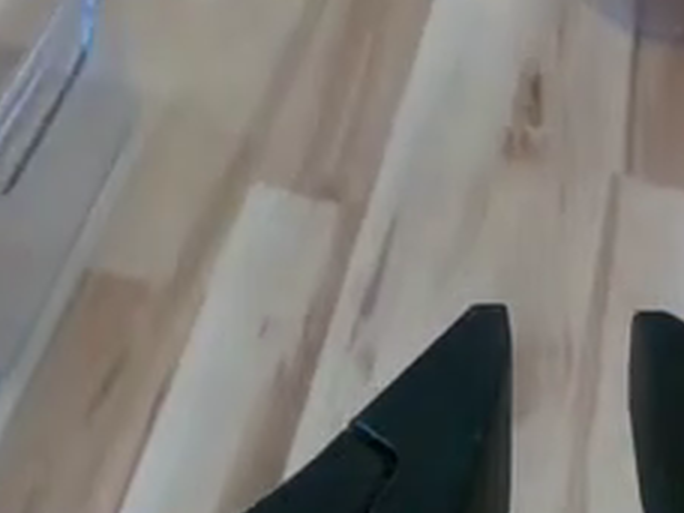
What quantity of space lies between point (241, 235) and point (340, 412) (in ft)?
0.25

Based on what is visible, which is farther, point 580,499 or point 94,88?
point 94,88

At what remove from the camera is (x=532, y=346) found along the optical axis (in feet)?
1.14

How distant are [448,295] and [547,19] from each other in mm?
148

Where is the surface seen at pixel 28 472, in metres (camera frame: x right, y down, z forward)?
(-0.095, 0.066, 0.325)

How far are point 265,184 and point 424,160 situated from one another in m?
0.06

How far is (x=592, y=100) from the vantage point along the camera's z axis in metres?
0.40

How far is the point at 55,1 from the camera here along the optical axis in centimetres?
42.2

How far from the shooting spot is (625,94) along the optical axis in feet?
1.32

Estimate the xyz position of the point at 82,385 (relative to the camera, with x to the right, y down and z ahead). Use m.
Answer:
(-0.083, 0.041, 0.339)

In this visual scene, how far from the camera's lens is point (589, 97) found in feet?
1.32

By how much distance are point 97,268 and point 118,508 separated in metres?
0.09

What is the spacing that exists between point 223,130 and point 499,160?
0.11 metres

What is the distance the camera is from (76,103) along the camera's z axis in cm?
39.6

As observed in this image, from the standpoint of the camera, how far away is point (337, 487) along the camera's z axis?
0.224ft

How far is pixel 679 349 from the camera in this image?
3.54 inches

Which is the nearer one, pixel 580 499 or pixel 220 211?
pixel 580 499

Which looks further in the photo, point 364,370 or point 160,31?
point 160,31

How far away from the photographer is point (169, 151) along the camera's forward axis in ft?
1.26

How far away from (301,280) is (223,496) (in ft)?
0.26

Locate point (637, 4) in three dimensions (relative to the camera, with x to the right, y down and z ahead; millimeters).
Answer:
(133, -114, 420)
